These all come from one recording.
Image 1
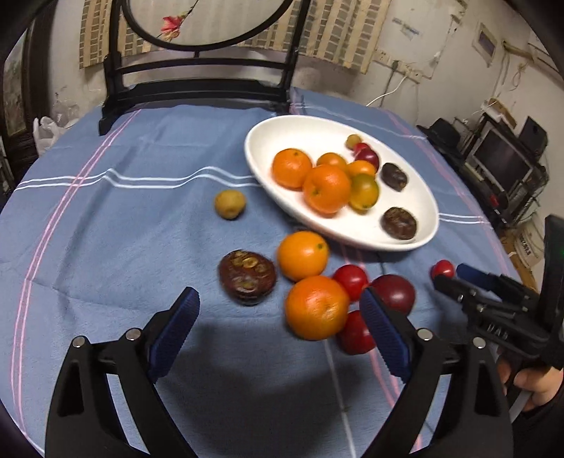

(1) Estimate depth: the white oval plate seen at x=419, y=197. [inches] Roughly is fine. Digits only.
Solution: 10
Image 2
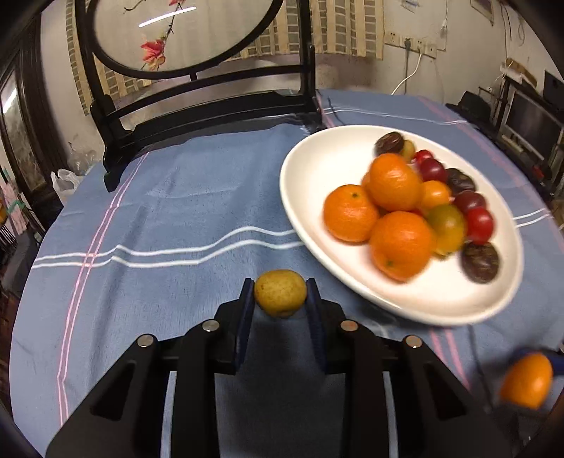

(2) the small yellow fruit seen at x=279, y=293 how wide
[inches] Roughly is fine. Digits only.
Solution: 1
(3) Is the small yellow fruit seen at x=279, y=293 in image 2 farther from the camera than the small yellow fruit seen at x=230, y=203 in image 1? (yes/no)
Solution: No.
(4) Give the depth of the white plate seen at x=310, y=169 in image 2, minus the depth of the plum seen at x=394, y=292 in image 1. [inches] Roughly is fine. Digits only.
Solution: 3
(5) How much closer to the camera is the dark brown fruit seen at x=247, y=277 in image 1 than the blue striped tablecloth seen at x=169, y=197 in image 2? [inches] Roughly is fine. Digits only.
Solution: 3
